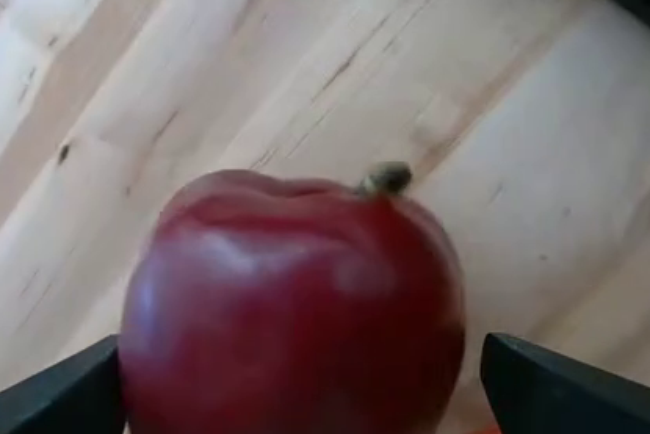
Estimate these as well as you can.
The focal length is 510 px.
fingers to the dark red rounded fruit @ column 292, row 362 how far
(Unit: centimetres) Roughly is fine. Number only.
3
